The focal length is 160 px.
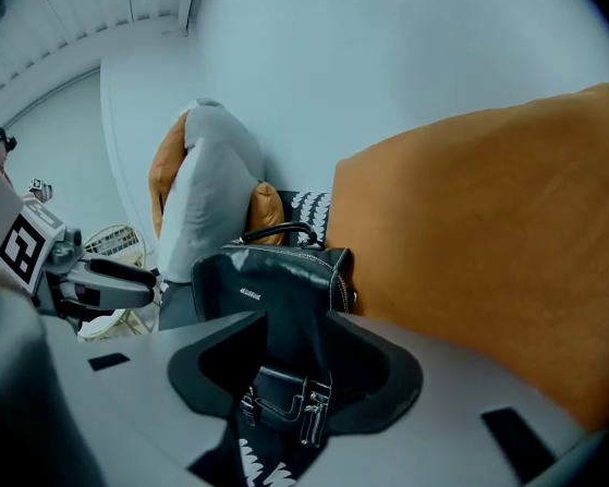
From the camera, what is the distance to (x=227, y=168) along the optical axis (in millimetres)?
389

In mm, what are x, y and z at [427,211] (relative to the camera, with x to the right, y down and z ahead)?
(127, -30, 146)

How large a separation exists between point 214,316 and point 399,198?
31.5 cm

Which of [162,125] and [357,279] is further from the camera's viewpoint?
[162,125]

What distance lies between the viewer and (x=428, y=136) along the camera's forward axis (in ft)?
0.499

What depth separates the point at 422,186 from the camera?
155 millimetres

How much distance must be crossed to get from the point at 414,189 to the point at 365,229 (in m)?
0.076

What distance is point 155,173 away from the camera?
316mm

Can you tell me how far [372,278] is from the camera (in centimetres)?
17.9

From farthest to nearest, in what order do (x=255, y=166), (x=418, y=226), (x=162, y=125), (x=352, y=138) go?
(x=162, y=125), (x=255, y=166), (x=352, y=138), (x=418, y=226)

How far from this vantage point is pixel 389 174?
0.188 metres

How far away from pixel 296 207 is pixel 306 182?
8.9cm

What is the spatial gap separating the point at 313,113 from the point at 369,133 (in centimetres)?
18.0

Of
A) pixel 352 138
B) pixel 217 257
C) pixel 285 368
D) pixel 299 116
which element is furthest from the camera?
pixel 299 116

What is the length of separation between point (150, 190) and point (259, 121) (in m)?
0.478

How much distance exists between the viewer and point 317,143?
403 mm

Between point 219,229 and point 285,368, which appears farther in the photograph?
point 219,229

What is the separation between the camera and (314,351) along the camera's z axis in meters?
0.161

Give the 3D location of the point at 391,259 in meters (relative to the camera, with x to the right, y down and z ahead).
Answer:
(0.093, 0.018, 0.166)

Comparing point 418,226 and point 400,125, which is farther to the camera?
point 400,125

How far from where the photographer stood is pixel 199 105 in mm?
436

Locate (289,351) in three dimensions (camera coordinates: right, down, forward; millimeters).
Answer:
(-17, 128, 177)

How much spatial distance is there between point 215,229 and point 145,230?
1521 mm
